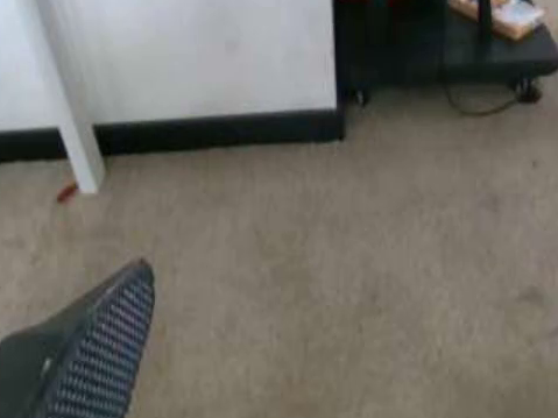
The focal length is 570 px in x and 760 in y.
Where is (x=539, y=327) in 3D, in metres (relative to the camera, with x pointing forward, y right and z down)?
(0.708, 0.346, 0.118)

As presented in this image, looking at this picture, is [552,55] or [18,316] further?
[552,55]

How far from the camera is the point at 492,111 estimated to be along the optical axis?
3.349ft

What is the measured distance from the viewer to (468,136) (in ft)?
3.22

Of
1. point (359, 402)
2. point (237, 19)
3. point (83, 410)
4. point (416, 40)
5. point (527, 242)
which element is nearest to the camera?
point (83, 410)

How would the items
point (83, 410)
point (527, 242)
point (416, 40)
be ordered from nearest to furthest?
point (83, 410)
point (527, 242)
point (416, 40)

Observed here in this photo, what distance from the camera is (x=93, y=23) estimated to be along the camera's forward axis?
940 mm

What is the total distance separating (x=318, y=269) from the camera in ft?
2.69

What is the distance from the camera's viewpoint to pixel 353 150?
99.2cm

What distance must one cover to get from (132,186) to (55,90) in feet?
0.56

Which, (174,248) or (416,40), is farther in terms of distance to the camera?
(416,40)

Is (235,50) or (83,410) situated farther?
(235,50)

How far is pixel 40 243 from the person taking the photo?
0.93 metres

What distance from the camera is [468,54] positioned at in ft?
3.33

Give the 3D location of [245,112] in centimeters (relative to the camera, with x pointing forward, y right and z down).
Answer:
(100.6, -5.2, -12.6)

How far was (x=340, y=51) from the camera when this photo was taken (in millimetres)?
1063

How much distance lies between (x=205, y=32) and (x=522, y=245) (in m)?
0.56

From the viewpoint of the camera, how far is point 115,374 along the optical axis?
0.339ft

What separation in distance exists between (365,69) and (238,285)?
40.2 centimetres

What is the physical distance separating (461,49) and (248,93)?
0.40 m

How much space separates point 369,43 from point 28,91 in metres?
0.61

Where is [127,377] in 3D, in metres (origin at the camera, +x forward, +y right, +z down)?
(0.110, -0.028, 0.024)

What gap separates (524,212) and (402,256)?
21.0 centimetres
